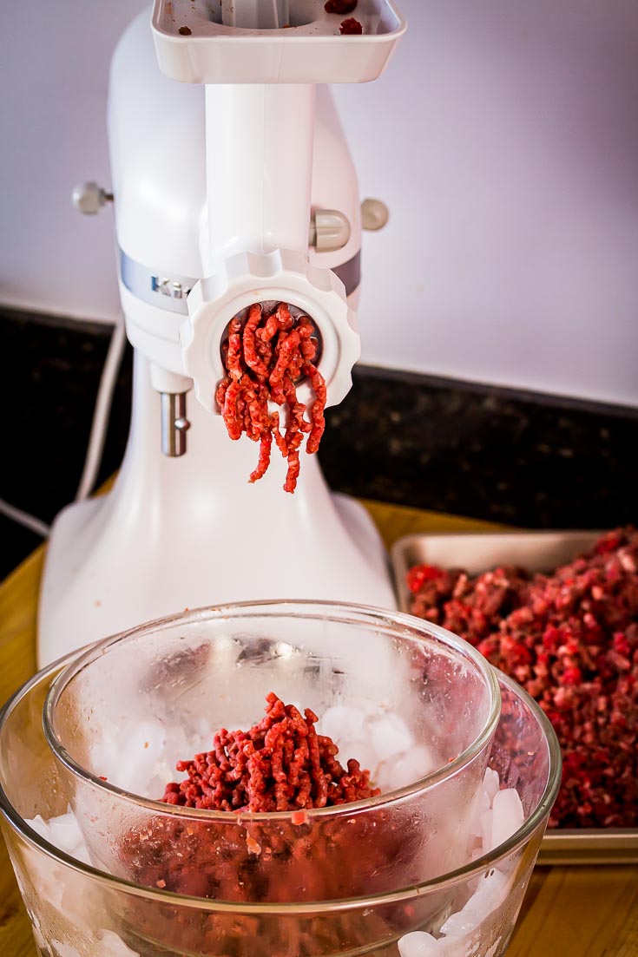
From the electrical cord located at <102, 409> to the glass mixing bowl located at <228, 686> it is 387 mm.
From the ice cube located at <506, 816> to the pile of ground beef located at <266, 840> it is 110 mm.
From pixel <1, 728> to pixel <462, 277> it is 466 mm.
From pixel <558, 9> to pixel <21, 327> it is 429 mm.
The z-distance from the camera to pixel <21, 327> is 1110 mm.
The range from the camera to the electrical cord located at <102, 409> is 1078 mm.
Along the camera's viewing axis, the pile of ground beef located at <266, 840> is 603 mm out.
